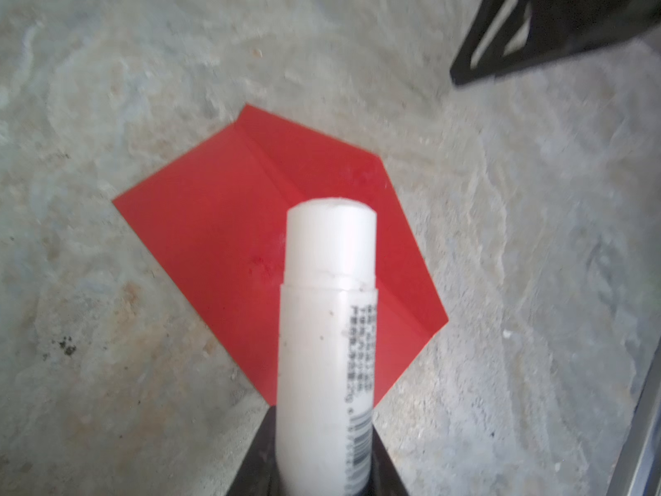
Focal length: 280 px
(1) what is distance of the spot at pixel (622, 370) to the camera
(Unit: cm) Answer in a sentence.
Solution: The camera is 22.3 cm from the spot at pixel (622, 370).
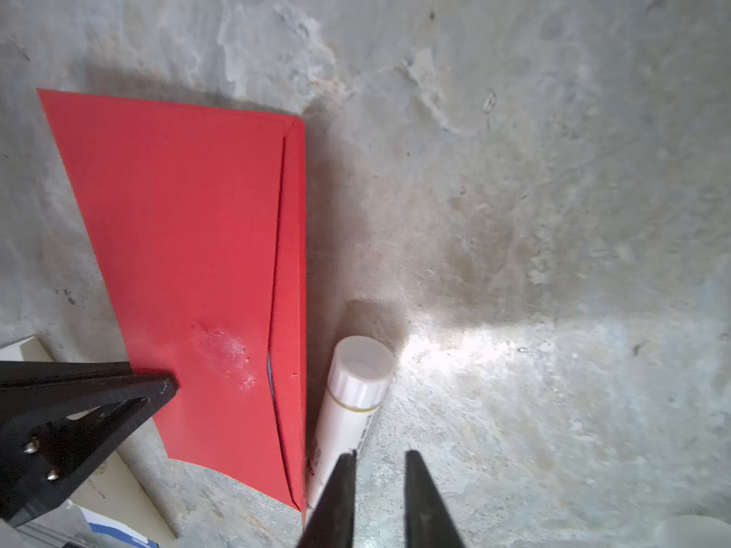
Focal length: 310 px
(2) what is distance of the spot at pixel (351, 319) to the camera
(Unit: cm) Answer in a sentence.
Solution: The camera is 13.5 cm from the spot at pixel (351, 319).
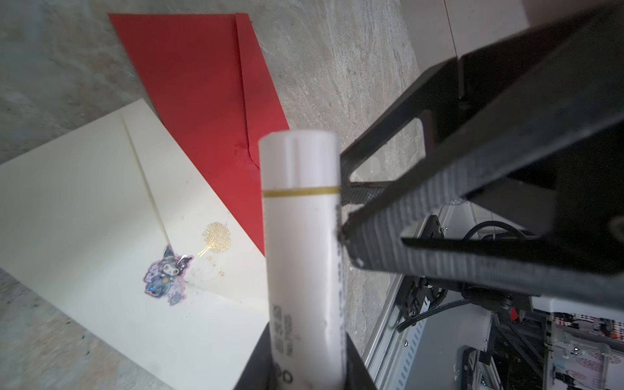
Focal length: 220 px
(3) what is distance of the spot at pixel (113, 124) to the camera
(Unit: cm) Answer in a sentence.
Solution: The camera is 13.8 cm from the spot at pixel (113, 124).
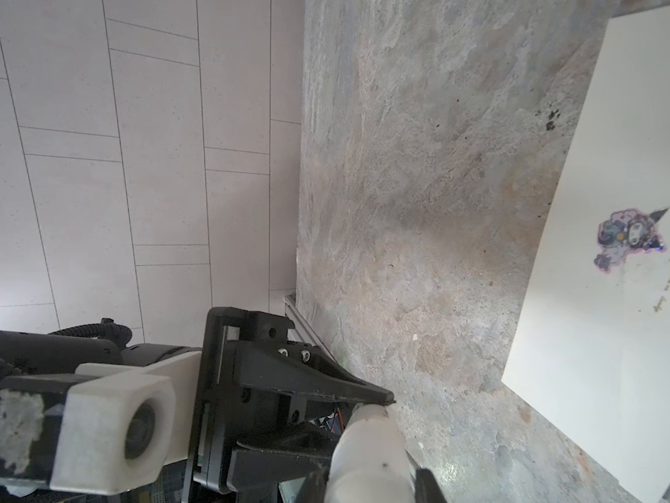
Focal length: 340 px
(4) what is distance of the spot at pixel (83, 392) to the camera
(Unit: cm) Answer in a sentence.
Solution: The camera is 11.1 cm from the spot at pixel (83, 392).
